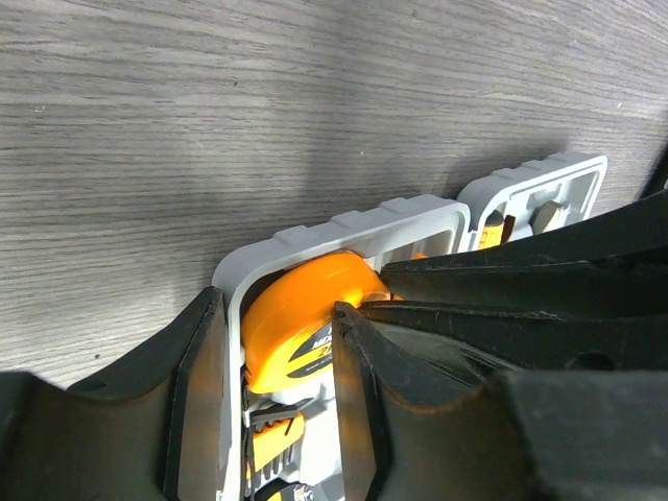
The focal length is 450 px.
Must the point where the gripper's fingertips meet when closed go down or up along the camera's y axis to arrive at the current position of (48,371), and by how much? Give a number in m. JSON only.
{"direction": "down", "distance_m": 0.020}

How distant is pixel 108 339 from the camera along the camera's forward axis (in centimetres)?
14.4

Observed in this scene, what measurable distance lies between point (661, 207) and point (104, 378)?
12.6cm

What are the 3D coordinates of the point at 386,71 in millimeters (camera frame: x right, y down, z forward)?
(19, -66, 168)

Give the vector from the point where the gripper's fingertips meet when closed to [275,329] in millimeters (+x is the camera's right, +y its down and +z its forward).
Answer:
(-2, 7, -2)

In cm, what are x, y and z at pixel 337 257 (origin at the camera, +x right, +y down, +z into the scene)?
(0.1, 0.2, 15.9)

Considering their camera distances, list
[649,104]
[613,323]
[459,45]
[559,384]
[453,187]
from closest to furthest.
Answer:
[559,384] → [613,323] → [459,45] → [453,187] → [649,104]

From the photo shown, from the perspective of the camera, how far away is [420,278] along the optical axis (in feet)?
0.510

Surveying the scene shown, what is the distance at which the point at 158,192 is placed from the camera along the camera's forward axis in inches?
5.20

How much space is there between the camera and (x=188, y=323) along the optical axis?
10.5cm

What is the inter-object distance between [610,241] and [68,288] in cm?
14.8

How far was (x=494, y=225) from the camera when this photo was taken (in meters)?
0.224

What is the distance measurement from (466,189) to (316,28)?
0.372ft

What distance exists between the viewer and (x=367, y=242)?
0.560 feet

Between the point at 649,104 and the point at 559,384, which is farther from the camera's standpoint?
the point at 649,104

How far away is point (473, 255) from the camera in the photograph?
0.480 ft

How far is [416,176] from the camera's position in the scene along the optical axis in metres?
0.208

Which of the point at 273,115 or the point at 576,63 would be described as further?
the point at 576,63

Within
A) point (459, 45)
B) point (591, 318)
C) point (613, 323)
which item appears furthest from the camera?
point (459, 45)

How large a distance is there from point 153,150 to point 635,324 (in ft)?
0.410

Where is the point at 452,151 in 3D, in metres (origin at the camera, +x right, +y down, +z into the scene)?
(0.055, -0.046, 0.216)

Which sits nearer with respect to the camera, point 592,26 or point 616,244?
point 616,244

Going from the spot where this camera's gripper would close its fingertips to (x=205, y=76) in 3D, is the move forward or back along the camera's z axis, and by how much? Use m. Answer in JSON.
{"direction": "back", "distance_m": 0.023}

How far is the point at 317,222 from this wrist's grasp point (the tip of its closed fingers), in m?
0.046

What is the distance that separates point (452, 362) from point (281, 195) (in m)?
0.080

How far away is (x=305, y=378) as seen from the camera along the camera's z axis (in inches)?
6.74
